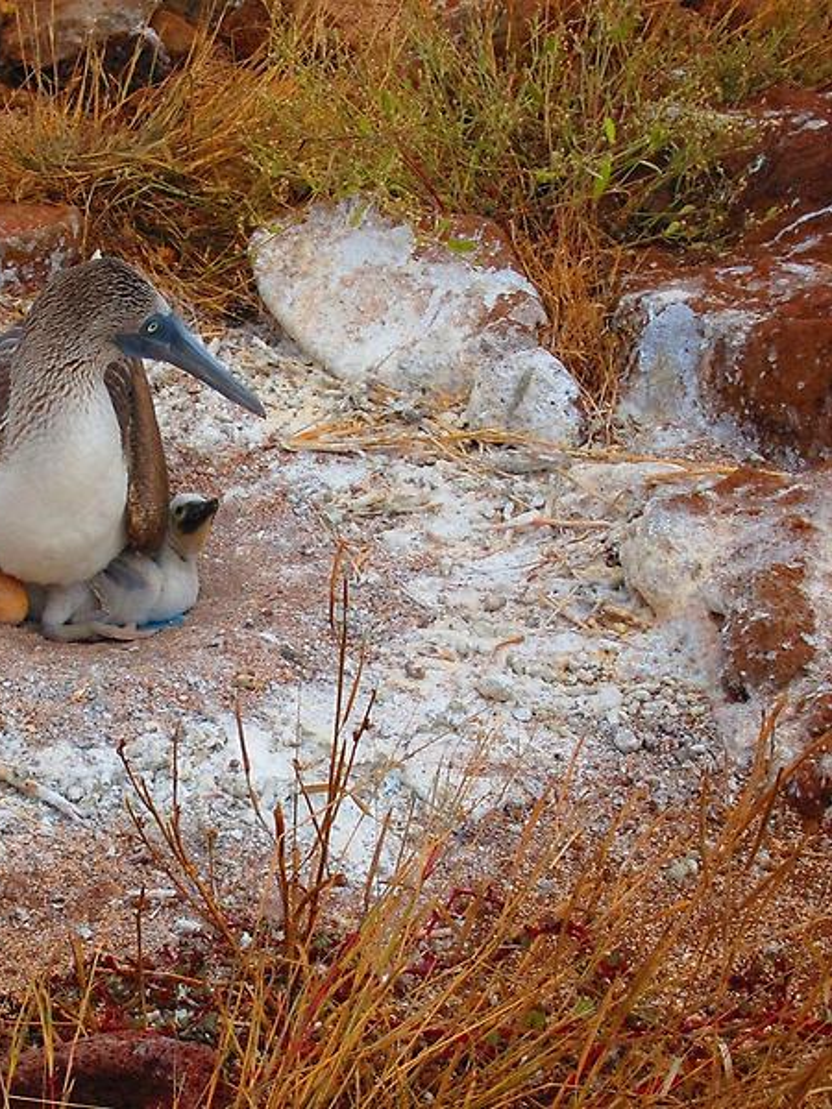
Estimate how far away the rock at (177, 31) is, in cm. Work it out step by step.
Edges: (157, 9), (189, 55)
True size ≈ 24.9 cm
Size in pixels = sqrt((189 - 157)^2 + (55 - 9)^2) = 56 px
Focal length ≈ 1660 px
Depth = focal length * true size / size in pixels = 1660 * 24.9 / 56 = 738.1 cm
